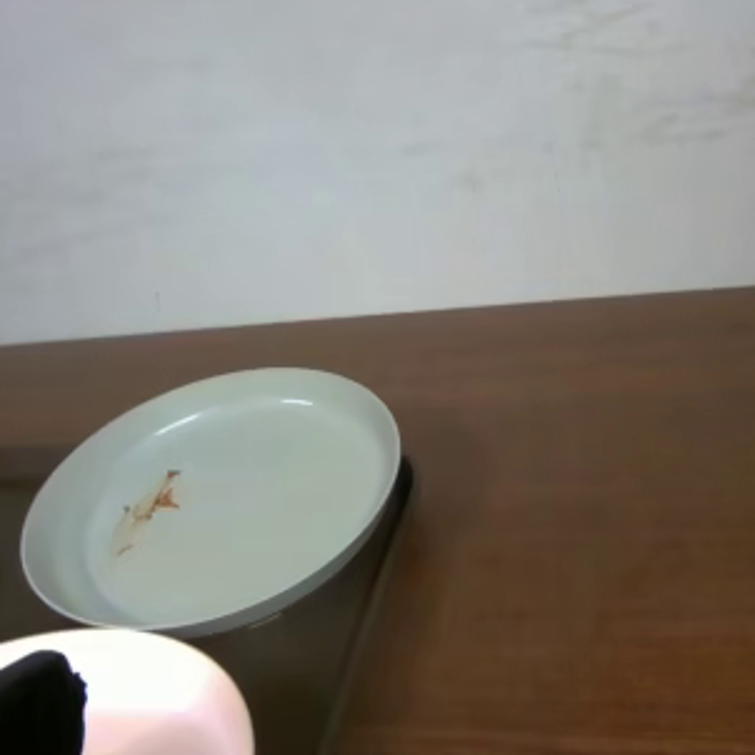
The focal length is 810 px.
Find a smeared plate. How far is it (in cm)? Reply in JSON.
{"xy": [208, 506], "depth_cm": 42.1}
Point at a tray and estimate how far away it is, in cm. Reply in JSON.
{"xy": [286, 656], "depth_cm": 33.4}
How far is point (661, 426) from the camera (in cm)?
45.0
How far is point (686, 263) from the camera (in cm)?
59.8
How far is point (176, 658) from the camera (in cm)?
30.7
